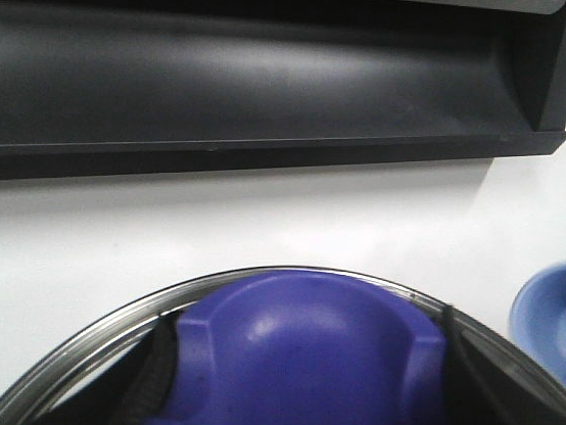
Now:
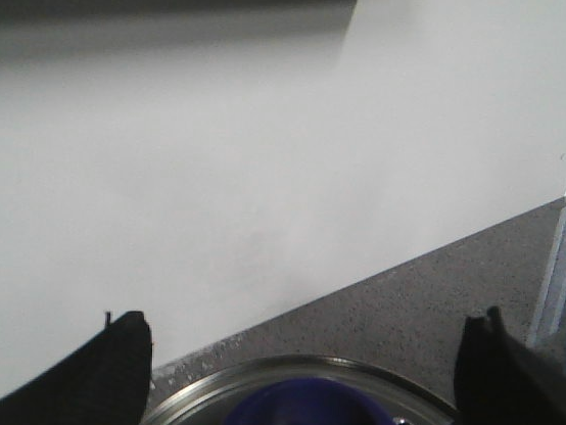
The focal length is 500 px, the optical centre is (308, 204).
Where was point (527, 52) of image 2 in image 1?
out of view
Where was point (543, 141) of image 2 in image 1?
out of view
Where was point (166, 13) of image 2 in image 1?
[356, 165]
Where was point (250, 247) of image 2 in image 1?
hidden
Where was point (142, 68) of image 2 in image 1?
[333, 200]
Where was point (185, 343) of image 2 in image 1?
hidden
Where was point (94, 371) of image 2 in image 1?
on the gripper
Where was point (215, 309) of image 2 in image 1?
hidden
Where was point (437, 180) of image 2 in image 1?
hidden
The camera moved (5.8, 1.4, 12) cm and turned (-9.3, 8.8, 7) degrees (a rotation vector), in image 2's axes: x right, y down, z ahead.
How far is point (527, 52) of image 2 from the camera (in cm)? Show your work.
Match in image 1: out of view, so can't triangulate
Depth by eye: about 54.4 cm
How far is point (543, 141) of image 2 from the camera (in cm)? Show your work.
Match in image 1: out of view, so can't triangulate
Depth by eye: about 63.0 cm
